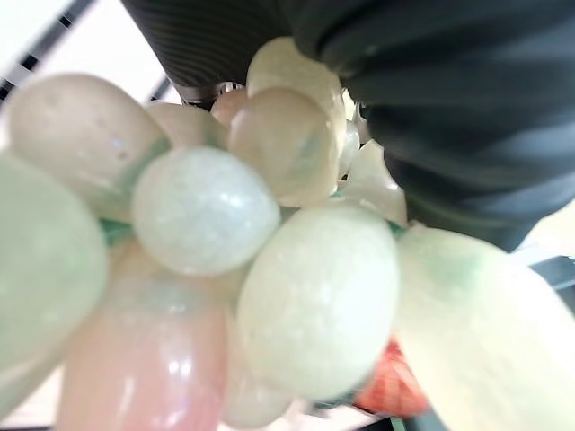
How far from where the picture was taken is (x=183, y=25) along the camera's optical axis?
6.5 cm

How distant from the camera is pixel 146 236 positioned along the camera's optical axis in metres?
0.06

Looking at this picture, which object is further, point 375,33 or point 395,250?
point 395,250

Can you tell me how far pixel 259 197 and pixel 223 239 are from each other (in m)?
0.01

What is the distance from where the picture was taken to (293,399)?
0.07 meters

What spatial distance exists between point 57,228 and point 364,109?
6.7cm

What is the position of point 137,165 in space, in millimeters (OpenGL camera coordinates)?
(-34, 14, -61)

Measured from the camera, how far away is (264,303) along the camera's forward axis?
0.204 ft

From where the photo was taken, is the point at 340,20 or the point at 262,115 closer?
the point at 340,20

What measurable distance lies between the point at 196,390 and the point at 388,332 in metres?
0.04

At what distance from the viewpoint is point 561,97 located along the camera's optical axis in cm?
4.1

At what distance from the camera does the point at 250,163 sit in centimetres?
7.0

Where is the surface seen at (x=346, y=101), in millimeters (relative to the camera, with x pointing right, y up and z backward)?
(17, 41, -88)

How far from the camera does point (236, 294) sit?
0.220 feet

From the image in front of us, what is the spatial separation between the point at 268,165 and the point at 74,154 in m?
0.04

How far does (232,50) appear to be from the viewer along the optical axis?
71 mm

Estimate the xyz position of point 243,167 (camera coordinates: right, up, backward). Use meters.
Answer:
(-0.012, 0.015, -0.065)

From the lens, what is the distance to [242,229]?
62 mm

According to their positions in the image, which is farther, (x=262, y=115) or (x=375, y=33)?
(x=262, y=115)

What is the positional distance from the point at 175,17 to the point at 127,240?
5.1cm

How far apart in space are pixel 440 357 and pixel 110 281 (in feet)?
0.25
